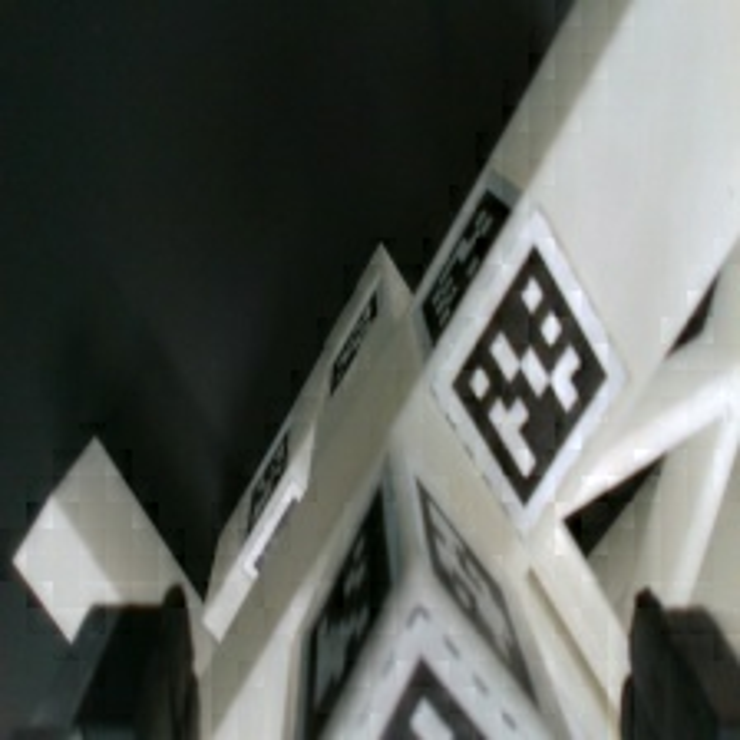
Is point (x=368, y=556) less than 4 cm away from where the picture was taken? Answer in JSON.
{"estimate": false}
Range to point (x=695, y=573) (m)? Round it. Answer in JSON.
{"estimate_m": 0.11}
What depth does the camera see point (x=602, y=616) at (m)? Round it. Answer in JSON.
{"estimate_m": 0.11}
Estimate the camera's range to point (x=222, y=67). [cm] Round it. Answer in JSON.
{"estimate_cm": 18}
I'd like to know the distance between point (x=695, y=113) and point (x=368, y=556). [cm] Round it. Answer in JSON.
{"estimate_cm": 7}
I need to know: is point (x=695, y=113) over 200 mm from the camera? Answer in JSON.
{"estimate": false}
